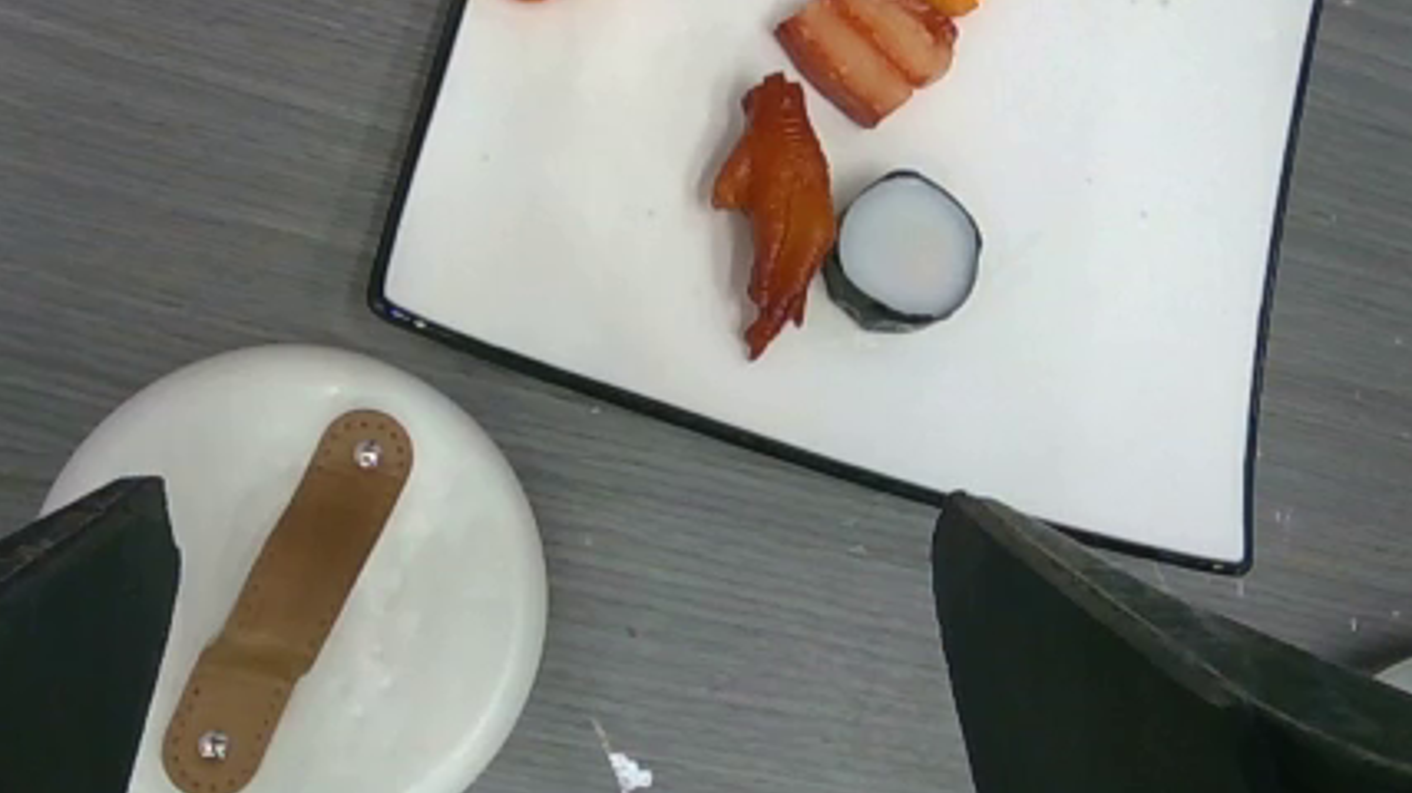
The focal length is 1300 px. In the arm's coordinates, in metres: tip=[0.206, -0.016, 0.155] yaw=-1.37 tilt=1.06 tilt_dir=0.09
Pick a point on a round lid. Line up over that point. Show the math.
Round lid: at (411, 698)
Where the gripper would land: (434, 540)
Gap right in the picture ≈ -0.003 m
Gap up in the picture ≈ -0.032 m
Picture right, in the arm's axes = (cos(yaw), sin(yaw)) = (cos(-1.37), sin(-1.37)) = (0.199, -0.980)
Picture up, in the arm's axes = (-sin(yaw), cos(yaw)) = (0.980, 0.199)
Move = gap right * picture right + gap up * picture up = -0.003 * (0.199, -0.980) + (-0.032) * (0.980, 0.199) = (-0.032, -0.003) m
Goal = tip + move = (0.206, -0.016) + (-0.032, -0.003) = (0.174, -0.019) m
Distance to move = sqrt((-0.032)^2 + (-0.003)^2) = 0.032 m
Lined up before moving (within 0.02 m)? 0.032 >= 0.02, so no
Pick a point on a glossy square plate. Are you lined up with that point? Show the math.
Glossy square plate: at (1109, 127)
Where the gripper would land: (434, 540)
Gap right in the picture ≈ 0.169 m
Gap up in the picture ≈ 0.107 m
Picture right, in the arm's axes = (cos(yaw), sin(yaw)) = (cos(-1.37), sin(-1.37)) = (0.199, -0.980)
Picture up, in the arm's axes = (-sin(yaw), cos(yaw)) = (0.980, 0.199)
Move = gap right * picture right + gap up * picture up = 0.169 * (0.199, -0.980) + 0.107 * (0.980, 0.199) = (0.138, -0.144) m
Goal = tip + move = (0.206, -0.016) + (0.138, -0.144) = (0.344, -0.160) m
Distance to move = sqrt(0.138^2 + (-0.144)^2) = 0.199 m
Lined up (within 0.02 m)? 0.199 >= 0.02, so no
